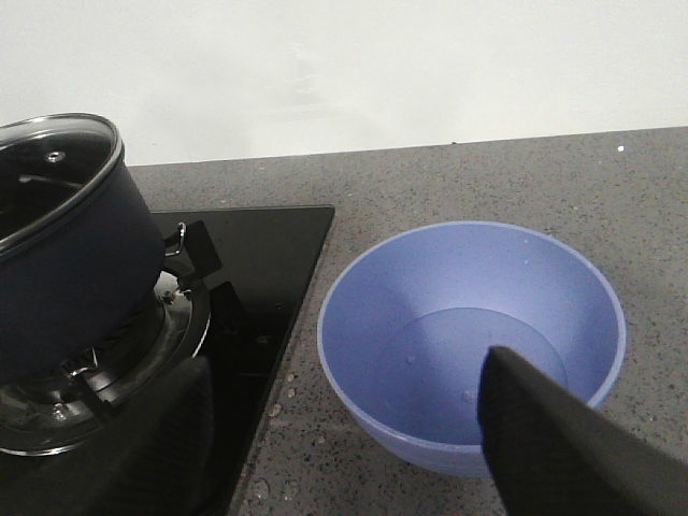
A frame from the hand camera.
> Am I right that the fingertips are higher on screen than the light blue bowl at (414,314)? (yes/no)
no
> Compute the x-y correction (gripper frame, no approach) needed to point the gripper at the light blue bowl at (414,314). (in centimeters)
right: 4.5, down: 8.9
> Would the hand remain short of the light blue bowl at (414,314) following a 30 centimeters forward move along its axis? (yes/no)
no
